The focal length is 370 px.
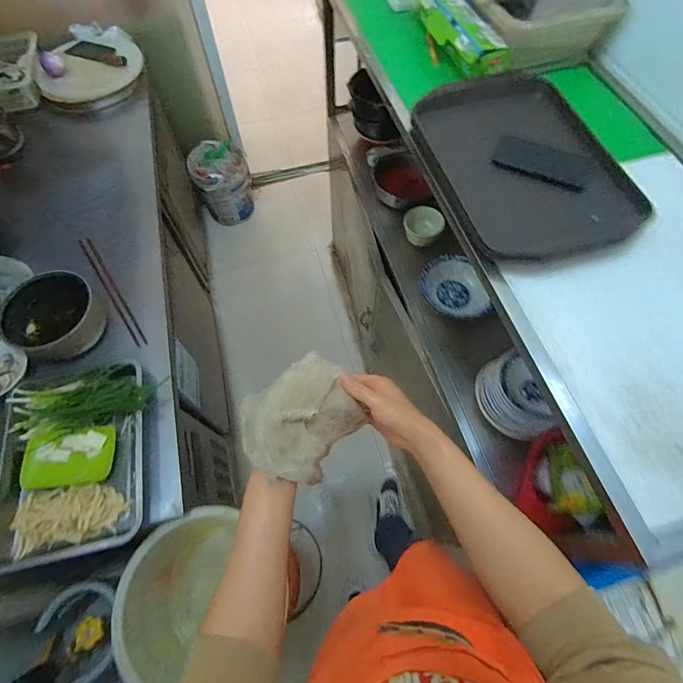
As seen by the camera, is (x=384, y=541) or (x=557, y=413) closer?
(x=557, y=413)

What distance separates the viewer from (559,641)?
0.35m

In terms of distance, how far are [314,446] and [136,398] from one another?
0.52m

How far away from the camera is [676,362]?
1.773 feet

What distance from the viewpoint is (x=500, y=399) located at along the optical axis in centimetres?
77.7

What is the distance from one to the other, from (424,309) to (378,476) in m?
0.82

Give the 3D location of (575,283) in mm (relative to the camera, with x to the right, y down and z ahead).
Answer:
(377, -94, 603)

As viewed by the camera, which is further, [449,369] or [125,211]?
[125,211]

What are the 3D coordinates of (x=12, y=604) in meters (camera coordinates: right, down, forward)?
(-0.751, 0.600, 0.854)

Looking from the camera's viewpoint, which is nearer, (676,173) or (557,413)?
(557,413)

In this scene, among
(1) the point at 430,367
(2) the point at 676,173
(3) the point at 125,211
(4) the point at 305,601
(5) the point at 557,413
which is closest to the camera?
(5) the point at 557,413

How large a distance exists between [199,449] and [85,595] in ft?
1.26

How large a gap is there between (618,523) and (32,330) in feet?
3.76

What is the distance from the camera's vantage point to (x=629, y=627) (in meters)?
0.60

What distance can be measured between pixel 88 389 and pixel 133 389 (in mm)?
97

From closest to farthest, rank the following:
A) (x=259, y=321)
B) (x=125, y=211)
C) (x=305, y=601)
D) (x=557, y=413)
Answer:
(x=557, y=413), (x=125, y=211), (x=305, y=601), (x=259, y=321)

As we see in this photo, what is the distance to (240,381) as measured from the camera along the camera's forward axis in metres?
1.60

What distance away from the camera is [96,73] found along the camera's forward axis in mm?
1346

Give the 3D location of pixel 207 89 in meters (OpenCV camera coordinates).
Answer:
(-0.612, -1.152, 1.712)

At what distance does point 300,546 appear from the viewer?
4.494ft

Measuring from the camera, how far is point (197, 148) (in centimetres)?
180.1

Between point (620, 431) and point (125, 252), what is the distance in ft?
4.01

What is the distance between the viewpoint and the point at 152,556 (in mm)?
762
